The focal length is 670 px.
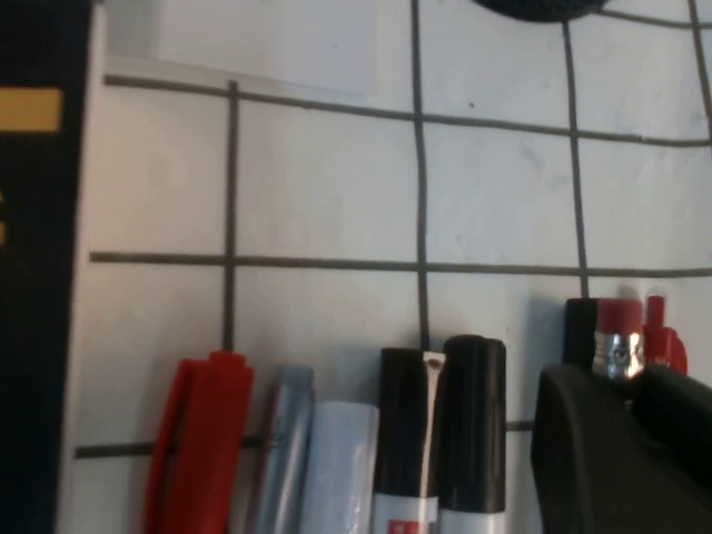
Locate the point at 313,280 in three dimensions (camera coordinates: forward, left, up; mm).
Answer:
(142, 8, -1)

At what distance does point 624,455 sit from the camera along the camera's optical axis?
0.271 feet

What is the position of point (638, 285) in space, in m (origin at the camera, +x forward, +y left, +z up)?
(0.171, -0.073, -0.003)

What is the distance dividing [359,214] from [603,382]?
6.4cm

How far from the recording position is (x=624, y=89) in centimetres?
18.2

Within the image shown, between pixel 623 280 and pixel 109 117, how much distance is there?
125 mm

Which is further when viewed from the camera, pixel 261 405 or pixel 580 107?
pixel 580 107

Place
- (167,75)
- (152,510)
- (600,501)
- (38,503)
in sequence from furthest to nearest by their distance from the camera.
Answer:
(167,75)
(152,510)
(38,503)
(600,501)

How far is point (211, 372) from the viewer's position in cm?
12.4

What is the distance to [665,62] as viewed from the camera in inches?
7.43

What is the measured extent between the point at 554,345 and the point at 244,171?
3.23 inches

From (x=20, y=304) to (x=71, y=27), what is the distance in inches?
1.68

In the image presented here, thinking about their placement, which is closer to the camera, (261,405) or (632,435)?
(632,435)

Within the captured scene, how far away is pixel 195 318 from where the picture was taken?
0.431 feet

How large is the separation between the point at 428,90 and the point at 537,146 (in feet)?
0.102

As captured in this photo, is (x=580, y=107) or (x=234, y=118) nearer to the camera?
(x=234, y=118)

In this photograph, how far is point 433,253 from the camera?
0.501ft

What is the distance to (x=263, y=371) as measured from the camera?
0.438 feet

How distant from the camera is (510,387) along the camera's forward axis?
0.154 metres

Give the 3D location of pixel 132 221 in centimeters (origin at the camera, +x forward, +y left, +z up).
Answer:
(13.1, 4.2, 1.0)

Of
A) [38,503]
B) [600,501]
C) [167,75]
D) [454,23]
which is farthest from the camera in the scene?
[454,23]

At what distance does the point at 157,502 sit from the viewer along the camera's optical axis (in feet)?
0.394

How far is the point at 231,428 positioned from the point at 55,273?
4.4 centimetres
